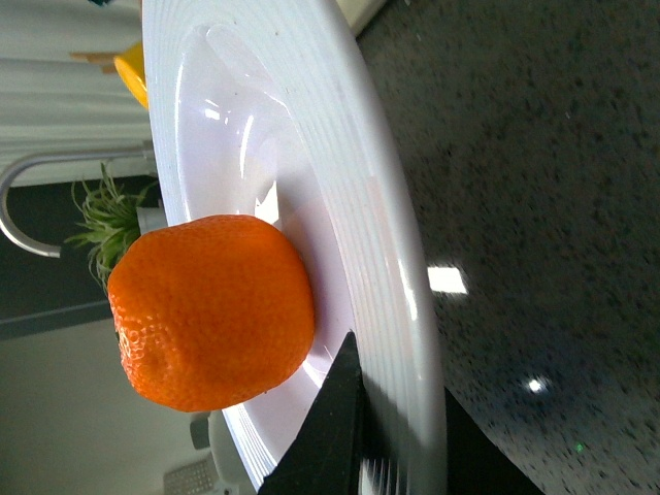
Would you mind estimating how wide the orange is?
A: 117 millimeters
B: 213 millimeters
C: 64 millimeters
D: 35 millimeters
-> C
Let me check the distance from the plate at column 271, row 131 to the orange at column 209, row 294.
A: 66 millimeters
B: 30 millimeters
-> A
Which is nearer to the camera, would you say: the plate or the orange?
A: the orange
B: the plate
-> A
